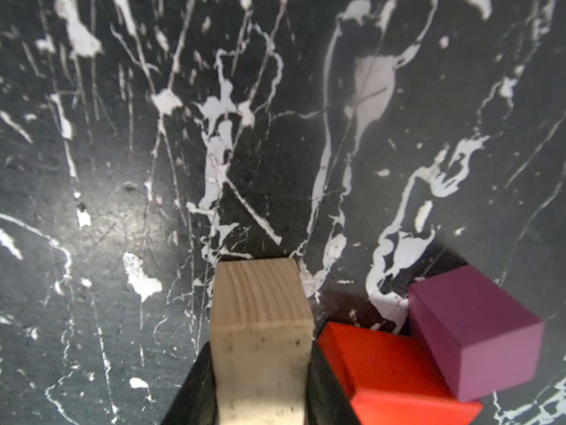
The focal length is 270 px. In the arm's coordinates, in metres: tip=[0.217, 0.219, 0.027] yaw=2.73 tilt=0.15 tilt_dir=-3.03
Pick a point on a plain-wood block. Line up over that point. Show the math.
Plain-wood block: at (260, 323)
Spot straight below the gripper: (280, 357)
Gap right in the image ~ -0.007 m
Gap up in the image ~ 0.026 m
Image right, in the arm's axes = (cos(yaw), sin(yaw)) = (cos(2.73), sin(2.73)) = (-0.916, 0.400)
Image up, in the arm's axes = (-sin(yaw), cos(yaw)) = (-0.400, -0.916)
Move = gap right * image right + gap up * image up = -0.007 * (-0.916, 0.400) + 0.026 * (-0.400, -0.916) = (-0.004, -0.027) m
Target = tip + move = (0.217, 0.219) + (-0.004, -0.027) = (0.213, 0.192) m
Length of the move = sqrt((-0.004)**2 + (-0.027)**2) = 0.027 m
Lined up to begin with (within 0.02 m)? 0.027 >= 0.02, so no
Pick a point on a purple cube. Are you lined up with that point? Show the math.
Purple cube: at (475, 329)
Spot straight below the gripper: (280, 357)
Gap right in the image ~ 0.066 m
Gap up in the image ~ 0.011 m
Image right, in the arm's axes = (cos(yaw), sin(yaw)) = (cos(2.73), sin(2.73)) = (-0.916, 0.400)
Image up, in the arm's axes = (-sin(yaw), cos(yaw)) = (-0.400, -0.916)
Move = gap right * image right + gap up * image up = 0.066 * (-0.916, 0.400) + 0.011 * (-0.400, -0.916) = (-0.065, 0.016) m
Target = tip + move = (0.217, 0.219) + (-0.065, 0.016) = (0.152, 0.235) m
Length of the move = sqrt((-0.065)**2 + 0.016**2) = 0.067 m
Lined up (within 0.02 m)? 0.067 >= 0.02, so no
